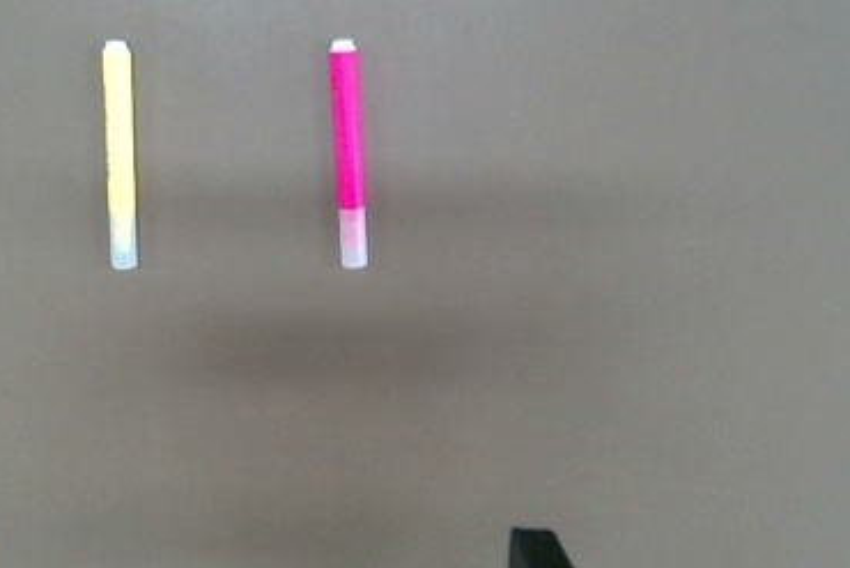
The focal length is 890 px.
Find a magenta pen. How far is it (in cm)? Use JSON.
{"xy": [348, 157], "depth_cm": 52.2}
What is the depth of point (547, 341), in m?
0.547
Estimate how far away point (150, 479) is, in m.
0.565
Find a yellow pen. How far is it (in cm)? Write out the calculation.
Position in the image: (120, 157)
Edges: (116, 39), (124, 269)
Size in the image = √((124 − 116)² + (269 − 39)²) = 230 px
Actual size ≈ 13.4 cm
Depth = focal length × actual size / size in the image = 890 × 13.4 / 230 = 51.9 cm
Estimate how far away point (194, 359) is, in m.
0.550
